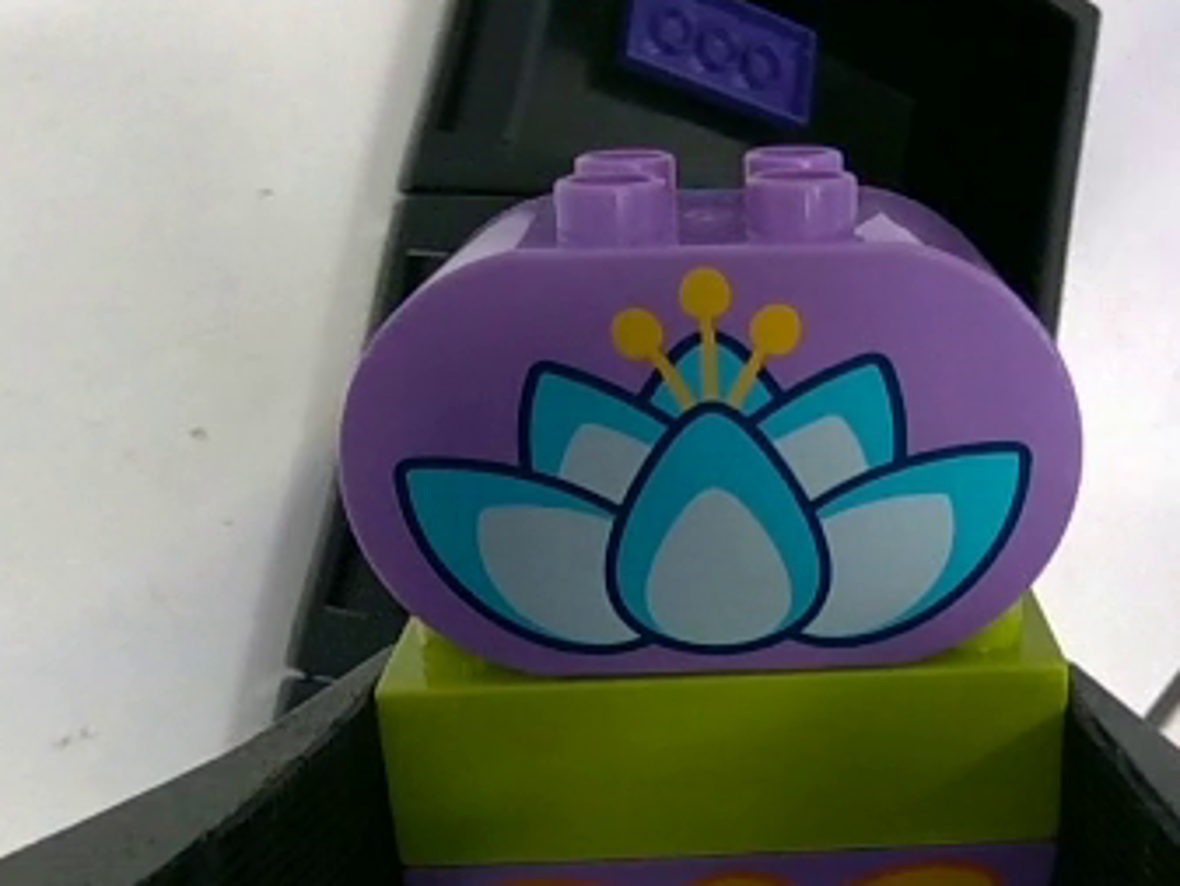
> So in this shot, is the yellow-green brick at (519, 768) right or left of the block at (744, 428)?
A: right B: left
B
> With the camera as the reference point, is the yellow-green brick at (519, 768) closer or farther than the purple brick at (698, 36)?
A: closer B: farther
A
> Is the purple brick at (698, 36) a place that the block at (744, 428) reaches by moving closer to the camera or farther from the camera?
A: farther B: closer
A
